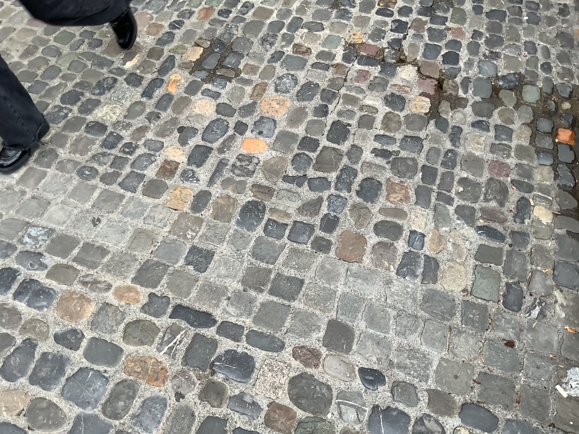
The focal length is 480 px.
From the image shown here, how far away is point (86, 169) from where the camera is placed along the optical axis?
1.84m

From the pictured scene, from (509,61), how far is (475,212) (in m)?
0.95

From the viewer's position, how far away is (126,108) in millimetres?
2033

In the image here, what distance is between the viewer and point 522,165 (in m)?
1.87

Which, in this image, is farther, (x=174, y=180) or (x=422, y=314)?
(x=174, y=180)

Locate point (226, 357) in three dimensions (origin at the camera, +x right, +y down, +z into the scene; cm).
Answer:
(-17, 41, 142)

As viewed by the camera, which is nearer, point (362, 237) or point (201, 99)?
point (362, 237)

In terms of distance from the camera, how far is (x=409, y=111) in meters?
2.04

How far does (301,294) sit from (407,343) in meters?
0.36

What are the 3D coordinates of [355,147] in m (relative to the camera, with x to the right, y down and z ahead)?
(0.28, -0.28, 1.91)

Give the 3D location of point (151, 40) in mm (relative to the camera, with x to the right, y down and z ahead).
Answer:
(-639, -851, 2309)

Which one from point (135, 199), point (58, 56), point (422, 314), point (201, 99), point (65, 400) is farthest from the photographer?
point (58, 56)

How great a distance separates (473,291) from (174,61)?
1618mm

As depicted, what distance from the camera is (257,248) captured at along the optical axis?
64.8 inches

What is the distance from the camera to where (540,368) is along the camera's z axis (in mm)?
1427

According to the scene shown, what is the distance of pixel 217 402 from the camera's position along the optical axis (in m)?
1.34

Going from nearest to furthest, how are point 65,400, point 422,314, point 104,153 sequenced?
point 65,400, point 422,314, point 104,153

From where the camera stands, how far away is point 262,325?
1481mm

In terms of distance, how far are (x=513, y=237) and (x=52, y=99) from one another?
6.31 feet

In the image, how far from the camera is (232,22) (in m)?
2.39

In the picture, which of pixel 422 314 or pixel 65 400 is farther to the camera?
pixel 422 314

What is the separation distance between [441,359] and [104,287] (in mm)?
1072

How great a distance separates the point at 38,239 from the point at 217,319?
2.29ft
